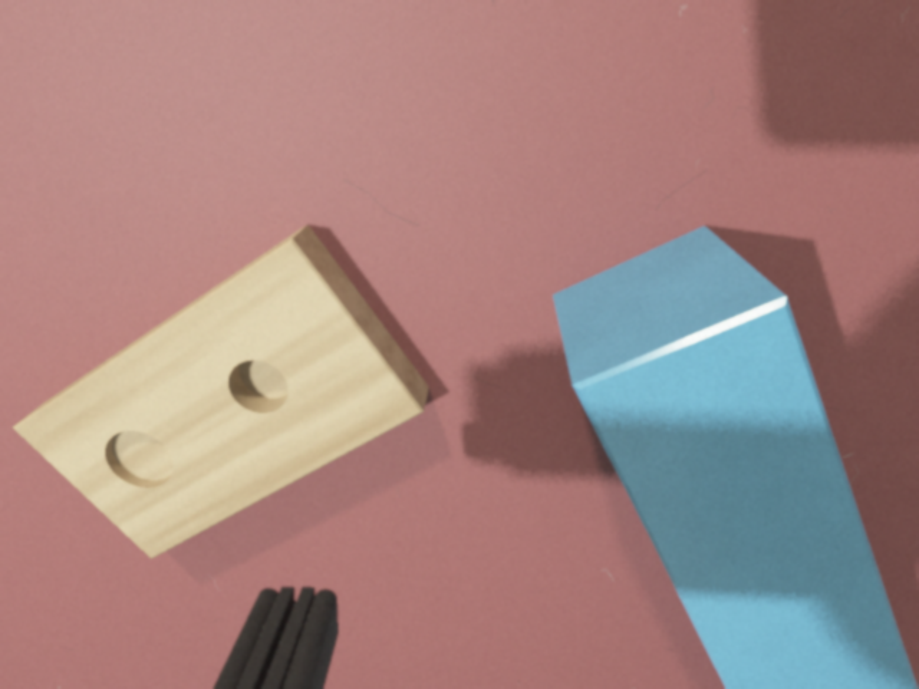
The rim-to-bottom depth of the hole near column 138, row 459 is 0.3 cm.
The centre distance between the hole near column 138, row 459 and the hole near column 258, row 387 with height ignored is 3.8 cm.
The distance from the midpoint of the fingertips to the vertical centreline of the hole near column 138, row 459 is 5.5 cm.
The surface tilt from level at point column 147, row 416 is 0°.
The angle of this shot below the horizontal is 65°.
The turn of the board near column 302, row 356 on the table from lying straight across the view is 33°.
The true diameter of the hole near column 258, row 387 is 1.4 cm.
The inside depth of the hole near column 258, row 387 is 0.7 cm.
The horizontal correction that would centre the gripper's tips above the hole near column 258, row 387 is 2.6 cm.
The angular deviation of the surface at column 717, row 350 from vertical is 90°.
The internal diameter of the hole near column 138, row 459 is 1.7 cm.
